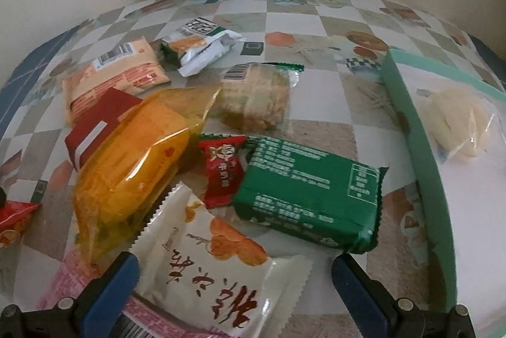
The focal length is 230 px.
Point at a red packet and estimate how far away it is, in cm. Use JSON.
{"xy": [224, 167], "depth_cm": 12.5}
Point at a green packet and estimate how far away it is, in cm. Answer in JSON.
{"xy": [322, 198], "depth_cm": 10.2}
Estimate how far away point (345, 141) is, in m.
0.14
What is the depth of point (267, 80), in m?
0.14
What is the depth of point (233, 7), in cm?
24.6
